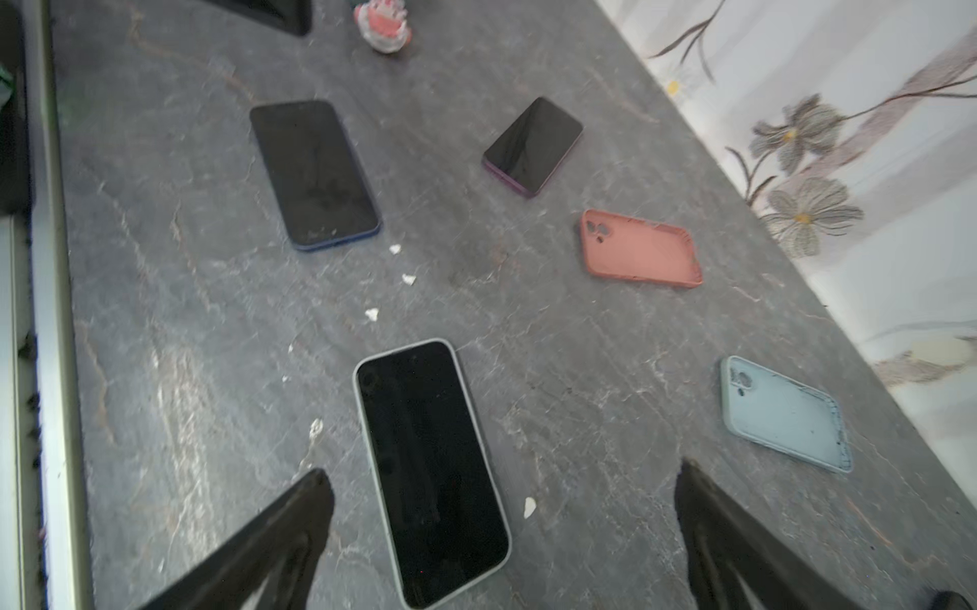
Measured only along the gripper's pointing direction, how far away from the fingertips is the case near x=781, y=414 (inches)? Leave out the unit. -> 7.8
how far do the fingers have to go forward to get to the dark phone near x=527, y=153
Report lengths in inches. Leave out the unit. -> 14.0
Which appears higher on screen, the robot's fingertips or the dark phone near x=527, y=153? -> the dark phone near x=527, y=153
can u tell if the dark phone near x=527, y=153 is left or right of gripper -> right
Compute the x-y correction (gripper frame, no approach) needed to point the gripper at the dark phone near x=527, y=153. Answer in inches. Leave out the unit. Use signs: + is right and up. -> (1.4, 1.7)
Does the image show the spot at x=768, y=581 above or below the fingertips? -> below
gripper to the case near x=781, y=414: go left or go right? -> right
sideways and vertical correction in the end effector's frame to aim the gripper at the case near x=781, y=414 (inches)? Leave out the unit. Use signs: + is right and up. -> (11.4, -7.0)
